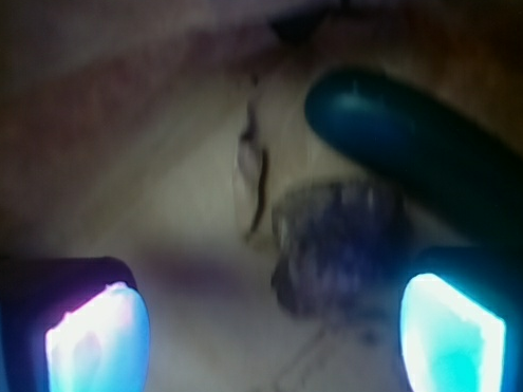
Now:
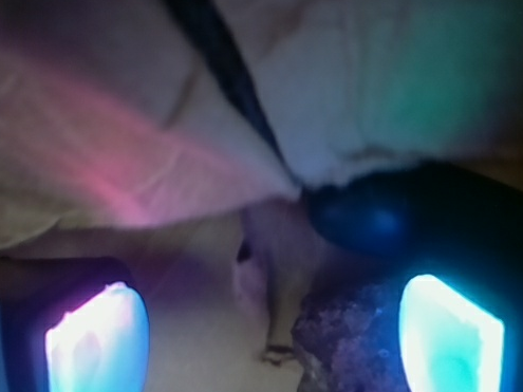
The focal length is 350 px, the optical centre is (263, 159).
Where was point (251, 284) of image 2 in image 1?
[249, 169]
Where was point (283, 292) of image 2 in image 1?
[275, 189]
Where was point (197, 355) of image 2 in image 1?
[193, 232]
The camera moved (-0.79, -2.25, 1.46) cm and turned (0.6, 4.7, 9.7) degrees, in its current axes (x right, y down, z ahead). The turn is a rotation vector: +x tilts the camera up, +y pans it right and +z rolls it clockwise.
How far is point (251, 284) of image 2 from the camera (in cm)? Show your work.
Same point in image 1: (249, 169)
Lens distortion: small
With the camera's turn undone = (249, 169) rotated by (-0.6, -4.7, -9.7) degrees = (222, 177)
Disparity in y = 177 - 284 = -107 px
Pixels from centre = 177 - 159 = 18 px
Depth = (focal length · move down - pixels from centre · move ahead) / disparity = (350 · (-2.25) - 18 · 1.46) / (-107) = (-787.5 - 26.28) / (-107) = -813.78 / (-107) = 7.6 cm
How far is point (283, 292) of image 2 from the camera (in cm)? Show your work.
Same point in image 1: (275, 189)
Lens distortion: small
With the camera's turn undone = (275, 189) rotated by (-0.6, -4.7, -9.7) degrees = (252, 193)
Disparity in y = 193 - 292 = -99 px
Pixels from centre = 193 - 159 = 34 px
Depth = (focal length · move down - pixels from centre · move ahead) / disparity = (350 · (-2.25) - 34 · 1.46) / (-99) = (-787.5 - 49.64) / (-99) = -837.14 / (-99) = 8.5 cm
